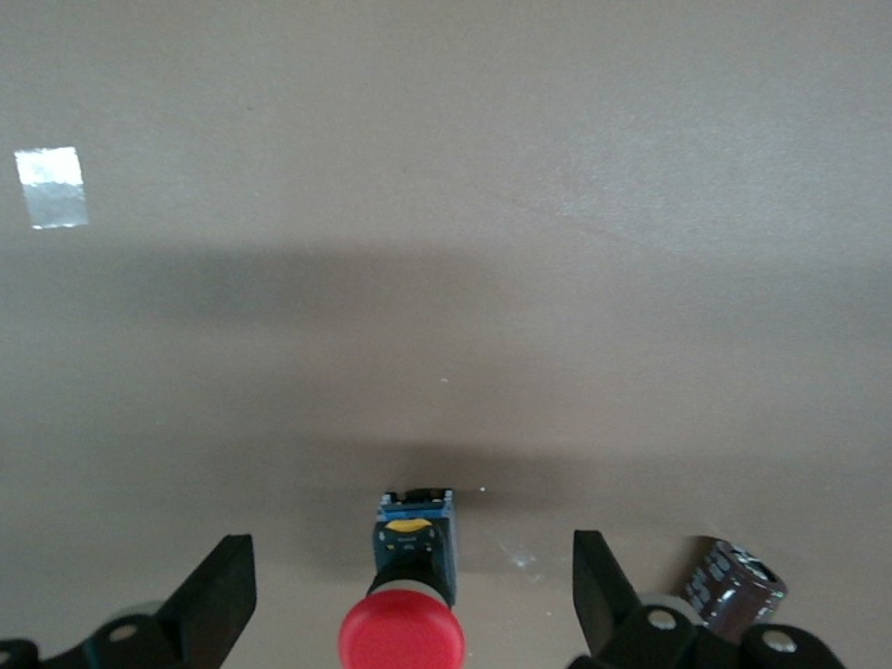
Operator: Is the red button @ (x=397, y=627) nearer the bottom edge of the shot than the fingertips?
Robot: yes
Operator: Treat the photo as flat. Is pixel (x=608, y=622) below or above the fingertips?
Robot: below
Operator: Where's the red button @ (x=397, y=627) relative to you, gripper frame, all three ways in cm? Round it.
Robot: 0 centimetres left / 2 centimetres down / 1 centimetre back
